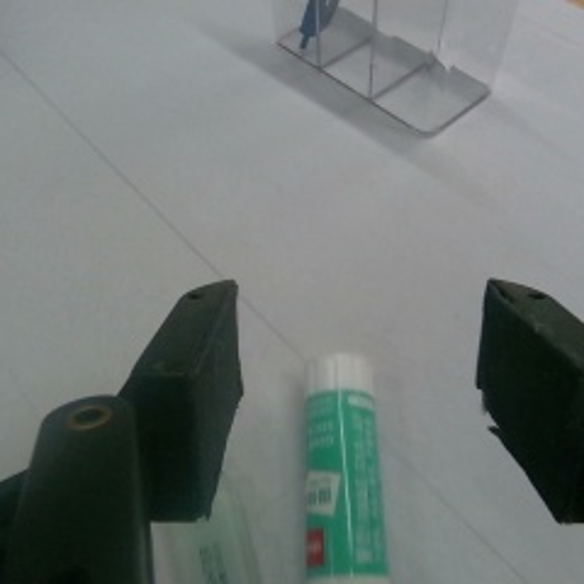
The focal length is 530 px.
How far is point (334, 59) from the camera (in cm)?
29.6
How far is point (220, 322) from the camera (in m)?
0.088
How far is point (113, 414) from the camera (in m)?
0.067
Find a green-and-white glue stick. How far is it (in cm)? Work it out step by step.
Pixel: (346, 560)
Endpoints: (307, 468), (378, 468)
Apparent size = 378 - 307 = 71 px
Real size ≈ 2.2 cm
Distance from the camera = focal length * real size / apparent size = 530 * 2.2 / 71 = 16.4 cm
